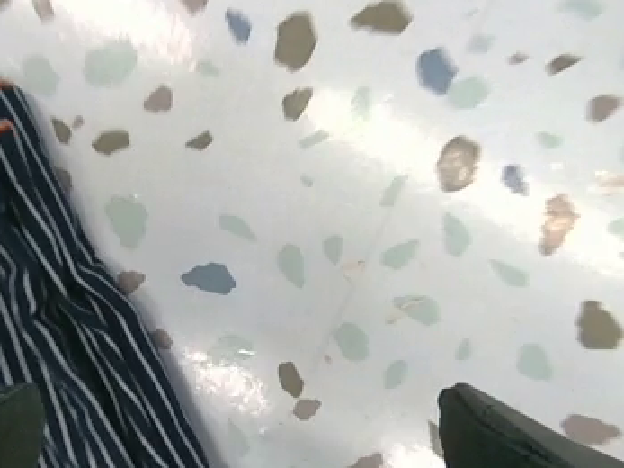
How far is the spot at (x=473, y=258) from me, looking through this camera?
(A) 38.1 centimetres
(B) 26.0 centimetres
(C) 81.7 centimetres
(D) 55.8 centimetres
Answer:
B
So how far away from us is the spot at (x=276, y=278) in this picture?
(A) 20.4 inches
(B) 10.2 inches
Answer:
B
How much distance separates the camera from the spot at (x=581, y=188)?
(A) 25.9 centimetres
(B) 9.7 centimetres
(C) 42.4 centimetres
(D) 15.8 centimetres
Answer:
A
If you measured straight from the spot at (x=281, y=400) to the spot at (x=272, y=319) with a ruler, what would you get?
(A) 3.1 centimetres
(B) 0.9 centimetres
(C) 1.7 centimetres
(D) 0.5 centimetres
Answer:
A
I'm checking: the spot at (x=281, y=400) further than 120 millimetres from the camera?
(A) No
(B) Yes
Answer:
B
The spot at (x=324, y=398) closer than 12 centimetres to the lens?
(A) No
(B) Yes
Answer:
A
